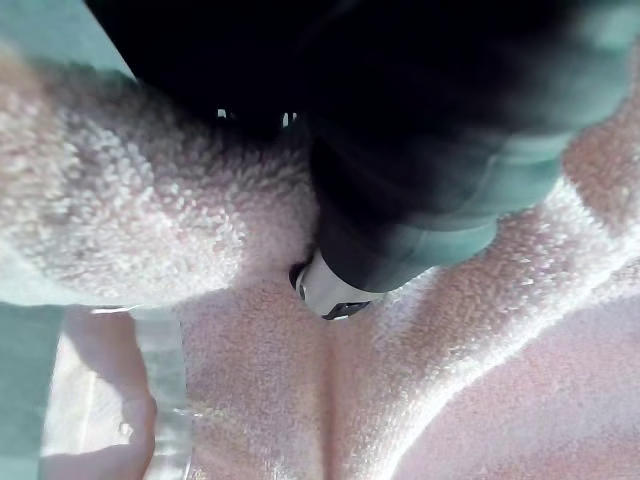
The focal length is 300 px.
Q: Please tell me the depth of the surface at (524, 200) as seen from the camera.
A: 75 millimeters
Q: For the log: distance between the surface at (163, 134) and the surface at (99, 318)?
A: 113 millimeters
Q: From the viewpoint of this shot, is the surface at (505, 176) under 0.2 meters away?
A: yes
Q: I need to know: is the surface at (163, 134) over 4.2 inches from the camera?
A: no
